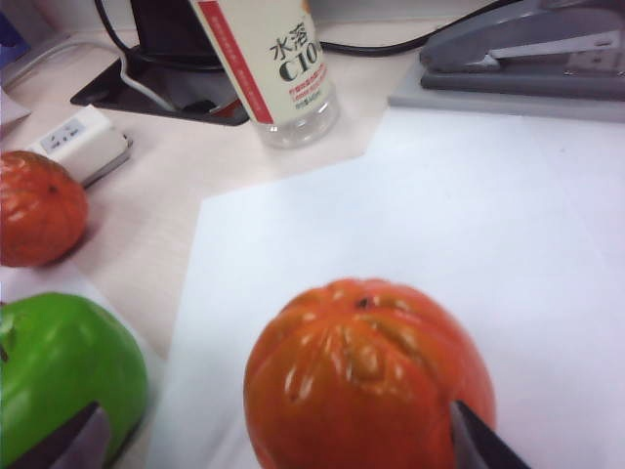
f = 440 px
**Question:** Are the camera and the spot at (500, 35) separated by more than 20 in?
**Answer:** No.

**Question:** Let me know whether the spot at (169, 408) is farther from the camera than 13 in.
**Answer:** No.

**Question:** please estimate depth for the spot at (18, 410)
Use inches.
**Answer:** It's 6.1 in away.

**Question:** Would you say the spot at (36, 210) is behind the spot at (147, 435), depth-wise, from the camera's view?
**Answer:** Yes.

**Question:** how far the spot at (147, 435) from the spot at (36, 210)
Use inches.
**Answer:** Roughly 6.1 in.

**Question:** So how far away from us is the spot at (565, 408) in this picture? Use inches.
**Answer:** 6.3 in, roughly.

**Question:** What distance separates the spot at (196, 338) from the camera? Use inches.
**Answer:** 9.1 in or so.

